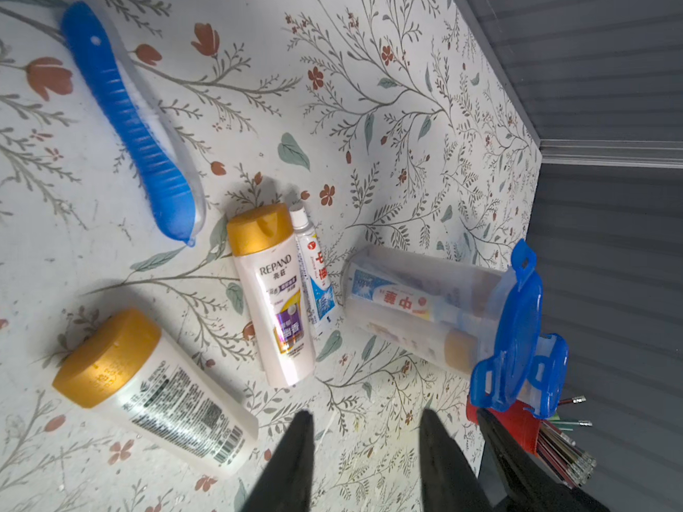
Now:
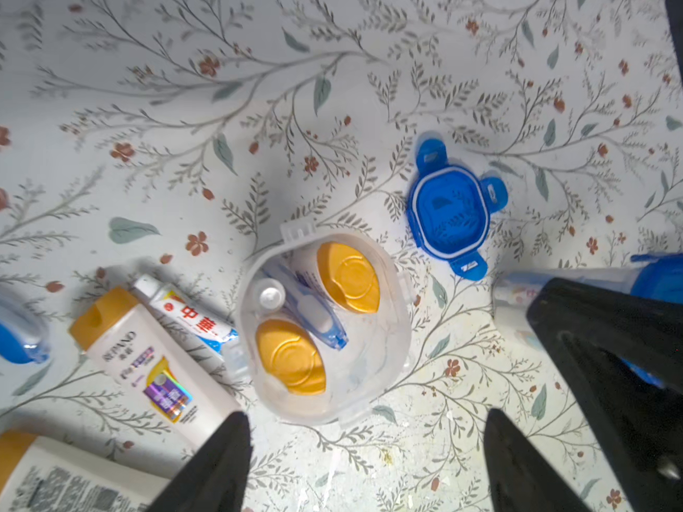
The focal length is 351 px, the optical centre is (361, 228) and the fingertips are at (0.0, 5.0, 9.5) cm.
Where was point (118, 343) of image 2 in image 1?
[278, 261]
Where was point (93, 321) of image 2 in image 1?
[268, 230]
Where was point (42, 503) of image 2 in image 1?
[160, 405]
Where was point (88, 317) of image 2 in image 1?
[262, 223]
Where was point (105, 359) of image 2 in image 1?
[260, 271]
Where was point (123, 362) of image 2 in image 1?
[274, 281]
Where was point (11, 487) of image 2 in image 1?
[138, 379]
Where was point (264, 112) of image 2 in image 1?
[398, 117]
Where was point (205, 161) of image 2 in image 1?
[357, 129]
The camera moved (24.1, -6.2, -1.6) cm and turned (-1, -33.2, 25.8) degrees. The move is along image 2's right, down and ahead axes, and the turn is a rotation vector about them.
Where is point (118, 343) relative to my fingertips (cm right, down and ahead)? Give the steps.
In image 1: (278, 261)
Lens distortion: small
Corrected for the turn = (278, 261) rotated by (1, 33.2, -25.8) degrees = (504, 243)
Shift in x = 504 − 118 = 386 px
Pixels from centre = 504 − 361 = 143 px
Depth = (focal length × move right − pixels from centre × move ahead) ÷ shift = (351 × 24.1 − 143 × (-1.6)) ÷ 386 = (8459.1 − (-228.8)) ÷ 386 = 8687.9 ÷ 386 = 22.5 cm
Right of the camera ≈ -15.6 cm
Down from the camera ≈ 6.9 cm
From the fingertips = (right, down, depth) − fingertips = (-15.6, 6.9, 22.5) − (0.0, 5.0, 9.5) = (-15.6, 1.9, 13.0) cm
Between the fingers? no
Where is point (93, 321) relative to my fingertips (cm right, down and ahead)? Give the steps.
In image 1: (268, 230)
Lens distortion: small
Corrected for the turn = (268, 230) rotated by (1, 33.2, -25.8) degrees = (479, 218)
Shift in x = 479 − 93 = 386 px
Pixels from centre = 479 − 361 = 118 px
Depth = (focal length × move right − pixels from centre × move ahead) ÷ shift = (351 × 24.1 − 118 × (-1.6)) ÷ 386 = (8459.1 − (-188.8)) ÷ 386 = 8647.9 ÷ 386 = 22.4 cm
Right of the camera ≈ -17.1 cm
Down from the camera ≈ 5.5 cm
From the fingertips = (right, down, depth) − fingertips = (-17.1, 5.5, 22.4) − (0.0, 5.0, 9.5) = (-17.1, 0.5, 12.9) cm
Between the fingers? no
